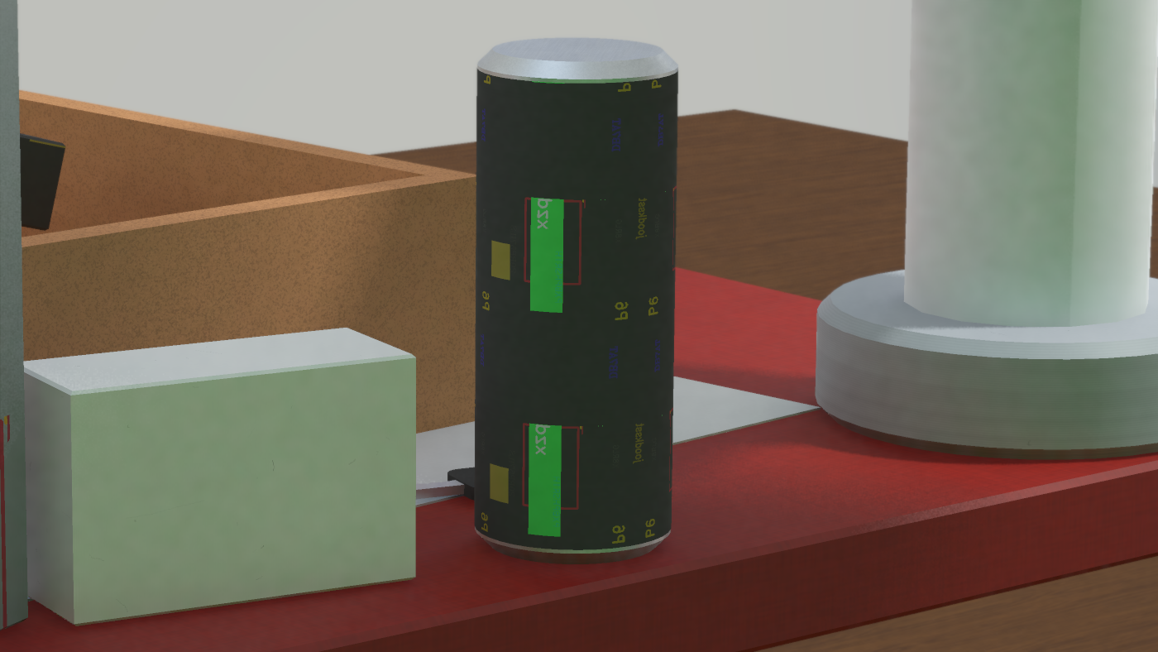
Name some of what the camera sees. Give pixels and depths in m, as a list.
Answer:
- block (218, 473): 1.055 m

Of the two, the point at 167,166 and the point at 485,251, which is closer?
the point at 485,251

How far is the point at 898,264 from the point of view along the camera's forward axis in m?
6.09

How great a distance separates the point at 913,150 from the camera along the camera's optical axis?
1265mm

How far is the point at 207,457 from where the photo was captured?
1053 millimetres

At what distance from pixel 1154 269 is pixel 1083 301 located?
4.88 metres

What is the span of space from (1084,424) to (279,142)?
0.27 m

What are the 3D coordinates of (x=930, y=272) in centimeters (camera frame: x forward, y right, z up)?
(125.9, 10.5, 1.6)

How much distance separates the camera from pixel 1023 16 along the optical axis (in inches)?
48.27

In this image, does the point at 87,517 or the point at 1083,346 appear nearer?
the point at 87,517

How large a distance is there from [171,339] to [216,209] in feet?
0.14

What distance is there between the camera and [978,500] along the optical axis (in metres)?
1.18

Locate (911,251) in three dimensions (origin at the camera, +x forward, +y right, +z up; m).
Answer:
(1.270, 0.101, 0.022)

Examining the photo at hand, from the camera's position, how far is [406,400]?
1.08 m

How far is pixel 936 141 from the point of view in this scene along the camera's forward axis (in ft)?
4.10

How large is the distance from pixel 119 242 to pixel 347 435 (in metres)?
0.12

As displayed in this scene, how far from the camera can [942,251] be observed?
1.25 metres
